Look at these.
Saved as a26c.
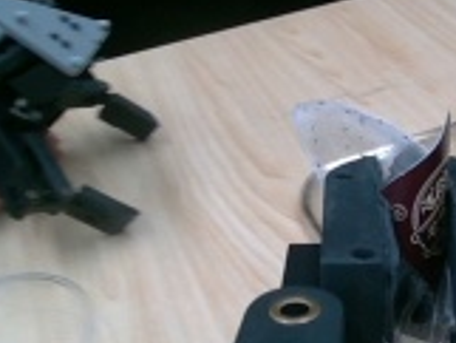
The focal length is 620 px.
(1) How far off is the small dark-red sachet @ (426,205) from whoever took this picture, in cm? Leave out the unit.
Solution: 9.1
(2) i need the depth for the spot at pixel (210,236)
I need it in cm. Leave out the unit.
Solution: 41.0
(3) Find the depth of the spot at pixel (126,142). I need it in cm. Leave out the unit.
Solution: 49.4
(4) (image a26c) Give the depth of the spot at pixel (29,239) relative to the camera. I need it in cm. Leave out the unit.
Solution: 42.9
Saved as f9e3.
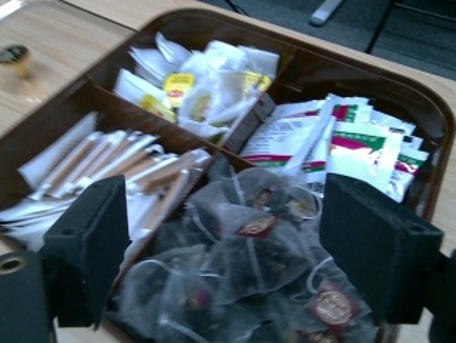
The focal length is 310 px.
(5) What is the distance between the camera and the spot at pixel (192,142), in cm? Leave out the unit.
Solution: 22.2
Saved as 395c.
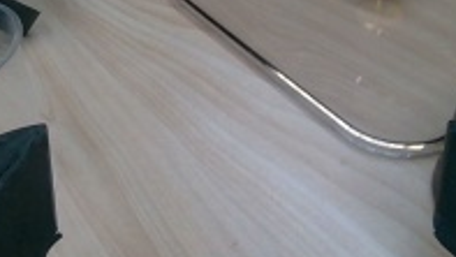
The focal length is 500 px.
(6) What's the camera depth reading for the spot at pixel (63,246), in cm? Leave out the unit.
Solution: 23.8
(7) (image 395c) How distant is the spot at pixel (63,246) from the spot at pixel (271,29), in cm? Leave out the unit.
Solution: 20.0
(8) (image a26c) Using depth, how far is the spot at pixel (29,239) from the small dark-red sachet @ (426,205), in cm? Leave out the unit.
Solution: 37.3
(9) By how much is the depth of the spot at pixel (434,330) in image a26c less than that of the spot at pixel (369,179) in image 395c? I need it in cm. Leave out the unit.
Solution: 16.2
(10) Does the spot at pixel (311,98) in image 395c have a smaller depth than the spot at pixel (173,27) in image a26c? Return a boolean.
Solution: True
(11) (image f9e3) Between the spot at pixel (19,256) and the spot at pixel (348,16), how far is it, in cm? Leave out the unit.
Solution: 185.9
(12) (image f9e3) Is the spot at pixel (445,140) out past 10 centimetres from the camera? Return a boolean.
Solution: True
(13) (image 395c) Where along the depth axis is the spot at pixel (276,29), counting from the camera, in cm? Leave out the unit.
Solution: 34.9
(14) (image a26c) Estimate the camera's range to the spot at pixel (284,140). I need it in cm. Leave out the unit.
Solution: 47.1
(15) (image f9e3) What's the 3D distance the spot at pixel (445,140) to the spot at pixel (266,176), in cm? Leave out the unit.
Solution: 12.7
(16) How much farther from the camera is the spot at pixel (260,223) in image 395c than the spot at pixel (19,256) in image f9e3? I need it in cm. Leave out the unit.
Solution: 18.3
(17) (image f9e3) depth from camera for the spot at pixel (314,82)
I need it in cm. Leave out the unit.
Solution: 28.4
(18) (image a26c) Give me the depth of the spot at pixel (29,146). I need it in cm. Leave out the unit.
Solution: 39.2
